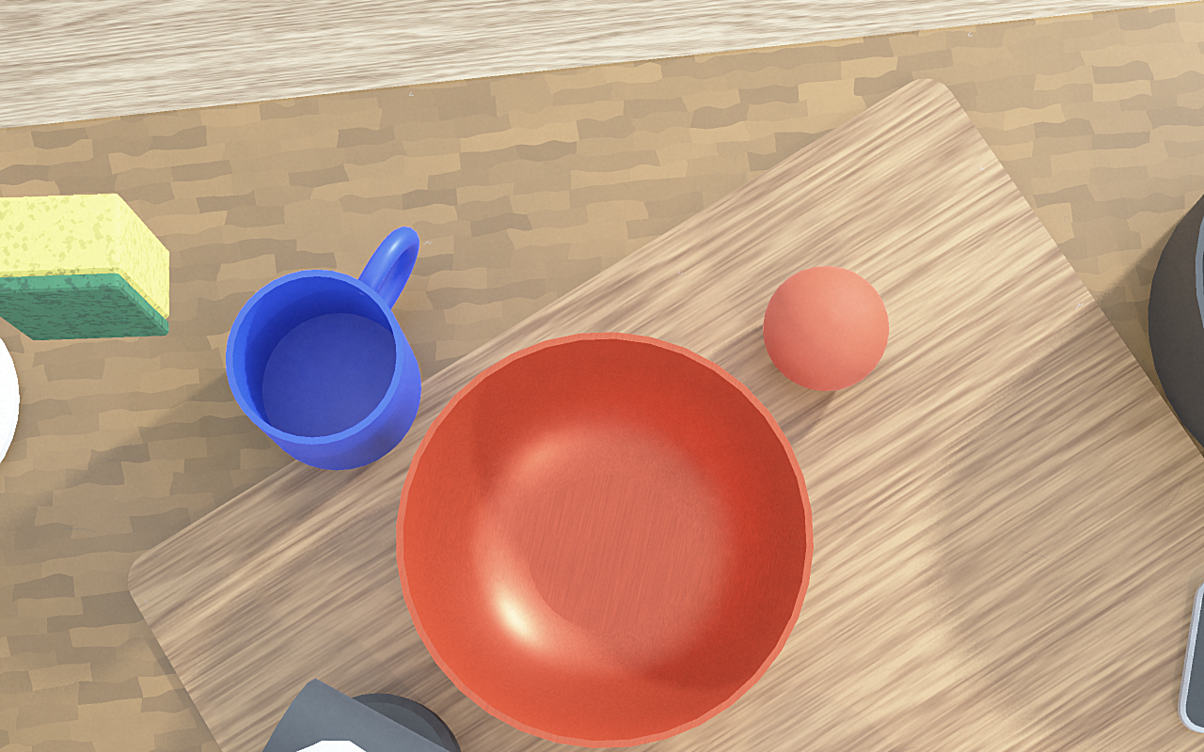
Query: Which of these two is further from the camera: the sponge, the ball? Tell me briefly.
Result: the ball
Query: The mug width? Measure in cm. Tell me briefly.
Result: Close to 7.9 cm.
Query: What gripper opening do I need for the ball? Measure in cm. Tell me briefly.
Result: Around 5.5 cm across.
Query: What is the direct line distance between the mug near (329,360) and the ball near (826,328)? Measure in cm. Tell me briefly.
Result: Just about 23.2 cm.
